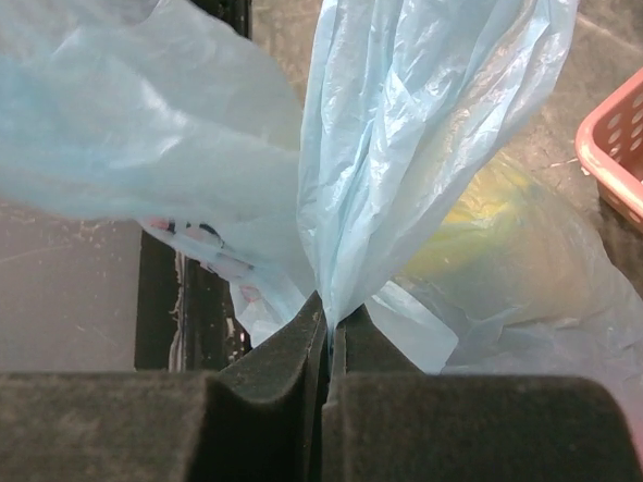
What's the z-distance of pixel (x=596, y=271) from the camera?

20.3 cm

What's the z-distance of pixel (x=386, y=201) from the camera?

10.4 cm

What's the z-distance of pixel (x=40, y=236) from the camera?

54.9 cm

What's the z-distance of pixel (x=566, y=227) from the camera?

20.6 cm

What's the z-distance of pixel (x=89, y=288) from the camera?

48.2 cm

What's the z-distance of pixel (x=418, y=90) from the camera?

10.5 cm

